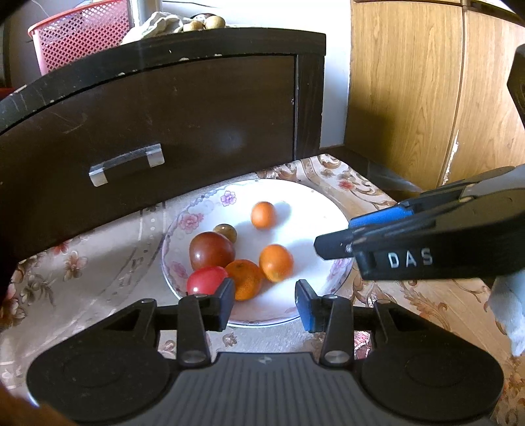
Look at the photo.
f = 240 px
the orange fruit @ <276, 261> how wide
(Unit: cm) 2.9 cm
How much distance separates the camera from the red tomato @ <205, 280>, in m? 0.173 m
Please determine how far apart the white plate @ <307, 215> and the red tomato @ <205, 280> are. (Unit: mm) 143 mm
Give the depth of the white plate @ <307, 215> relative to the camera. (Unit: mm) 270 mm
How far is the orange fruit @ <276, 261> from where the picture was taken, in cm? 20.9 cm
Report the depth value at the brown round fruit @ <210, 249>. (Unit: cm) 20.6 cm
